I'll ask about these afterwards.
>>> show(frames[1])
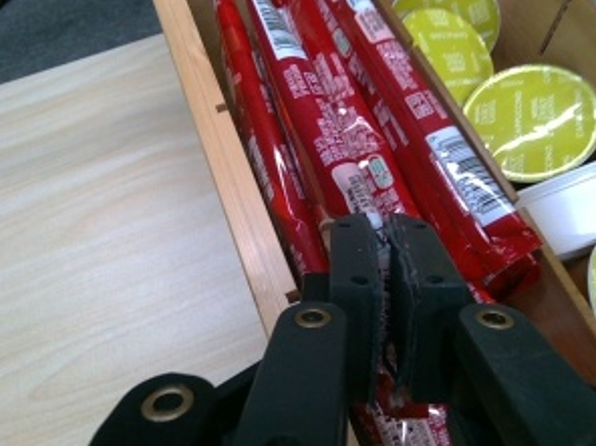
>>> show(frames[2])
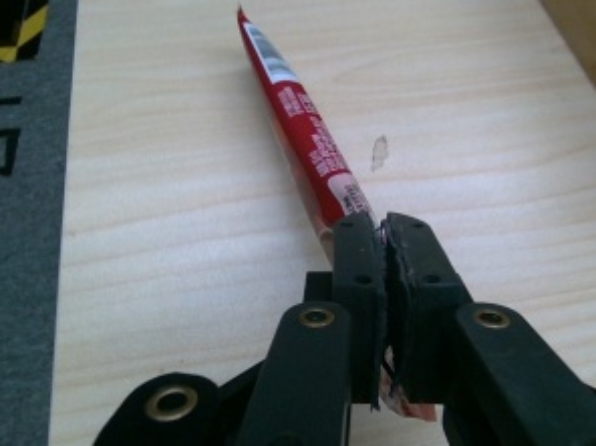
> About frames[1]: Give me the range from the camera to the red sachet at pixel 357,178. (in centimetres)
~12.3 centimeters
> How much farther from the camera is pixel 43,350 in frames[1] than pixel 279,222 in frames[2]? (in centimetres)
5.1 centimeters
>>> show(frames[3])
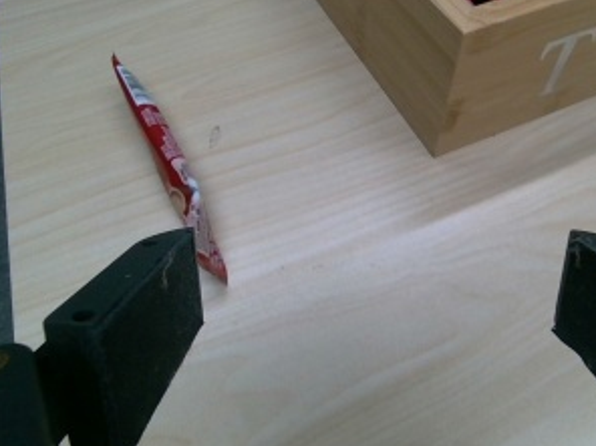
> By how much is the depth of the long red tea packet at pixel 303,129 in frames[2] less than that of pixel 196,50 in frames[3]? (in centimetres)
15.5 centimeters
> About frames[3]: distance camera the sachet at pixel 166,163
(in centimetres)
~21.7 centimeters
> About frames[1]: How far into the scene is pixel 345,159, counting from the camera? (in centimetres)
~13.0 centimeters
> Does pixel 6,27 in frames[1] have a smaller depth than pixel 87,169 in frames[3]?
No
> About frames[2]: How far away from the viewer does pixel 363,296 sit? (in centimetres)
~7.7 centimeters
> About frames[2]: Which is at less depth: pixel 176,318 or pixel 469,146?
Pixel 176,318
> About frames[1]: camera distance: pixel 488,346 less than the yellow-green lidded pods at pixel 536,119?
Yes
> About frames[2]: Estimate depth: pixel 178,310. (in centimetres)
~13.8 centimeters
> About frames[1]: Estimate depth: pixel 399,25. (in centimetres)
~15.6 centimeters
